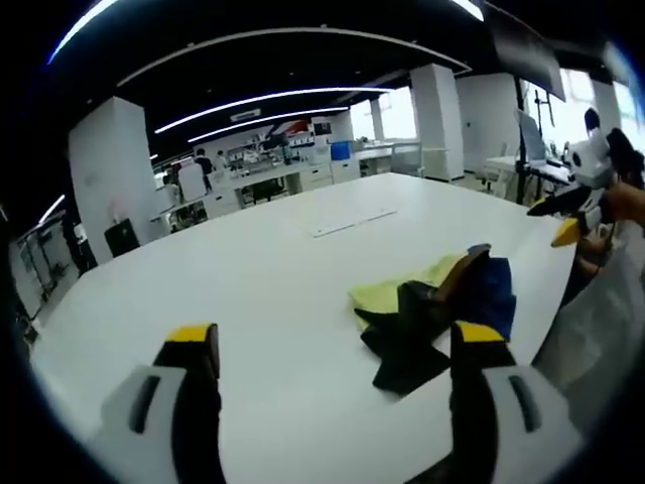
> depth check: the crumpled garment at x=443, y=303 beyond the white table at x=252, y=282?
no
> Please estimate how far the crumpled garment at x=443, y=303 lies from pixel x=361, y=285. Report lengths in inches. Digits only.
6.6
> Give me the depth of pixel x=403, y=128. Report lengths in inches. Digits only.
201.4
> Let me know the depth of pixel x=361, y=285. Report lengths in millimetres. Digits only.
380
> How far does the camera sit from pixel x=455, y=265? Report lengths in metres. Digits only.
0.281
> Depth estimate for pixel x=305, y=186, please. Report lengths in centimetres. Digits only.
251.0
